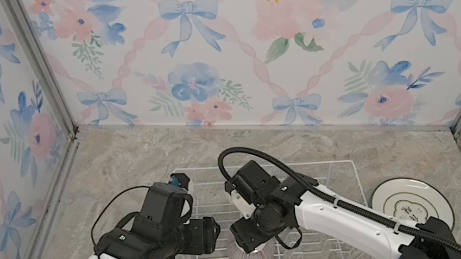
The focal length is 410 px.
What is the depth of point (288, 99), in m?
1.196
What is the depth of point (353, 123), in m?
1.266
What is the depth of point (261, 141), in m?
1.205
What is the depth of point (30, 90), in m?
1.063
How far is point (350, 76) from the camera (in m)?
1.127
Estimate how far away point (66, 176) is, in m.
1.142
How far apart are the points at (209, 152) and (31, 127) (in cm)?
48.0
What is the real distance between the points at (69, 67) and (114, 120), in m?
0.205
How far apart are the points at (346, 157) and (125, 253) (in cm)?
77.5
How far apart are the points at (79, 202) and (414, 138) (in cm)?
96.7
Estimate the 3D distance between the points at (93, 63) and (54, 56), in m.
0.099
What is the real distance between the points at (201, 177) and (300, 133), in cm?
33.6
